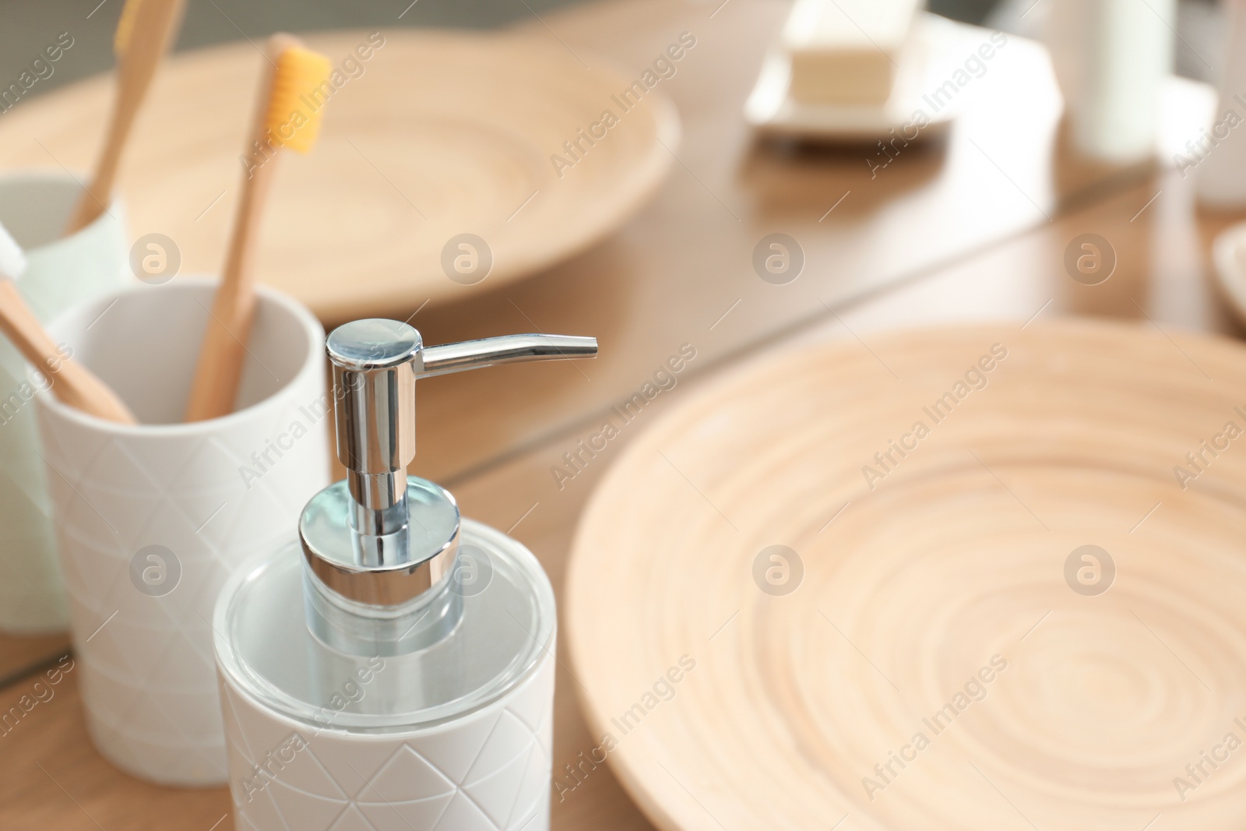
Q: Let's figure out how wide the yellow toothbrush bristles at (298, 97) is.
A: My estimate is 0.012 m.
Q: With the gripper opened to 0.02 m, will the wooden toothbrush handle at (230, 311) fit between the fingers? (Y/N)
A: Y.
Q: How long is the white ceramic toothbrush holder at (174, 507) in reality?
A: Probably 0.116 m.
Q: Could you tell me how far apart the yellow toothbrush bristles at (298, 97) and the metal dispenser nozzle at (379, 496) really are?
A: approx 0.099 m
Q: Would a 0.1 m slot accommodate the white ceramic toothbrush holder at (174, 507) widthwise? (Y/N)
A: Y.
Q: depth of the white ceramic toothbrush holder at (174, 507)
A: Depth: 0.418 m.
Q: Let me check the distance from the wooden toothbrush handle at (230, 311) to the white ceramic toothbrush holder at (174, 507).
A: Roughly 0.052 m.
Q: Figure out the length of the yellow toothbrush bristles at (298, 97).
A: I make the yellow toothbrush bristles at (298, 97) about 0.022 m.
